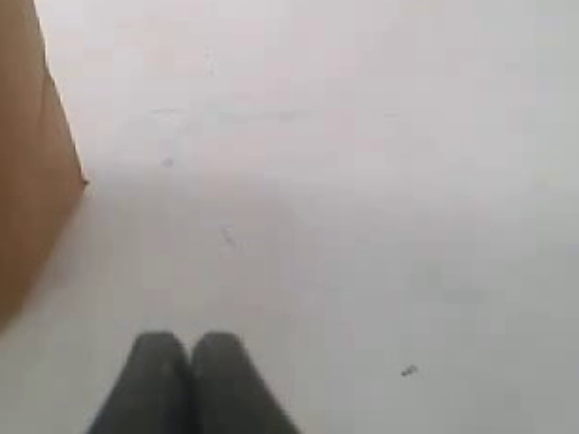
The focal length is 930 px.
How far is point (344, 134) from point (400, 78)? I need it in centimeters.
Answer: 7.2 cm
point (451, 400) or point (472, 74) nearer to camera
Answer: Point (451, 400)
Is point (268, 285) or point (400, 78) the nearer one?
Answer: Point (268, 285)
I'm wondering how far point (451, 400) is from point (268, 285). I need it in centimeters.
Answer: 8.8 cm
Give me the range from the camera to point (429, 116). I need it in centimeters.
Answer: 50.9 cm
